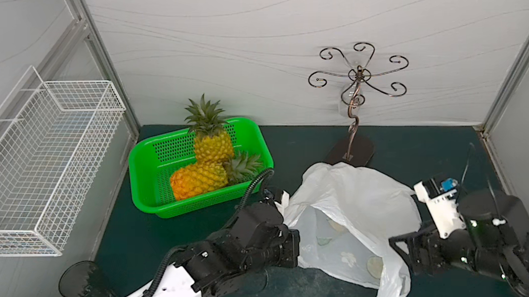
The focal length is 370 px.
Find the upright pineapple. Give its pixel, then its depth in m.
(214, 145), 1.022 m
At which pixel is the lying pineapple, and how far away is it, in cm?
(188, 181), 96.6 cm
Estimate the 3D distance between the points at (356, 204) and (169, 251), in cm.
50.8
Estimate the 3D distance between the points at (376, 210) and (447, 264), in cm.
37.2
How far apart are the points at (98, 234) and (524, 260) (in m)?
1.029
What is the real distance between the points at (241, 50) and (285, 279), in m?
0.635
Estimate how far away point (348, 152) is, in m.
1.124
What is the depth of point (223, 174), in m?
1.006
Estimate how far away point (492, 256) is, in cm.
48.4
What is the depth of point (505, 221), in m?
0.432
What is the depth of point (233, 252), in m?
0.570
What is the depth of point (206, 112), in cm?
97.0
